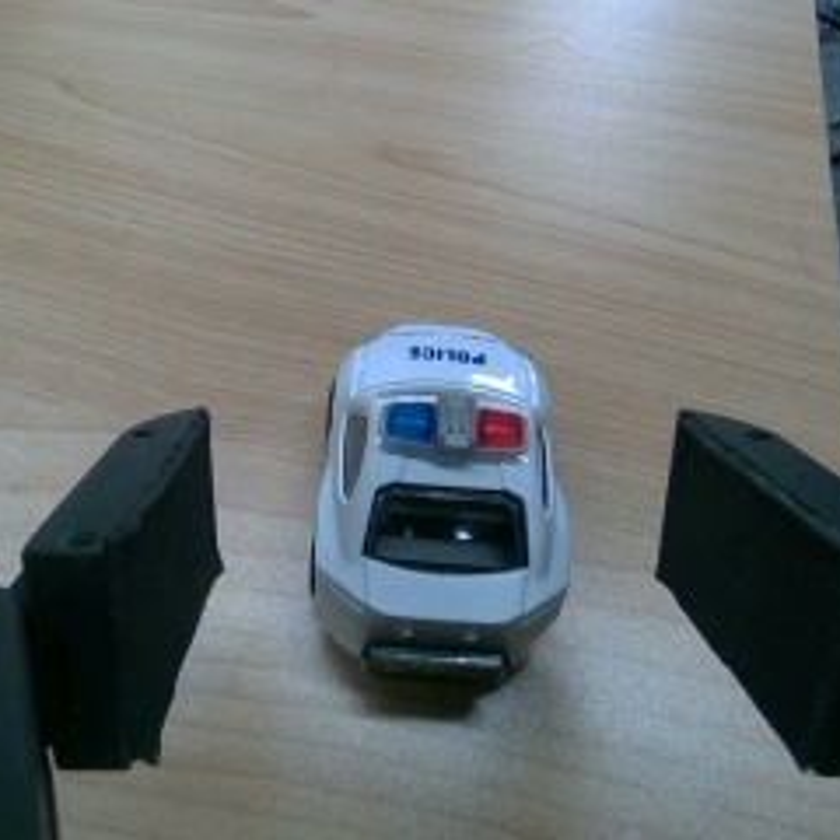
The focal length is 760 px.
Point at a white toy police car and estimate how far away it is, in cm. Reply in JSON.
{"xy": [439, 502], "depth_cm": 11.3}
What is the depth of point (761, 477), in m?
0.080
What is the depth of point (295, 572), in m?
0.140
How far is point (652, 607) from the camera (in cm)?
13.8
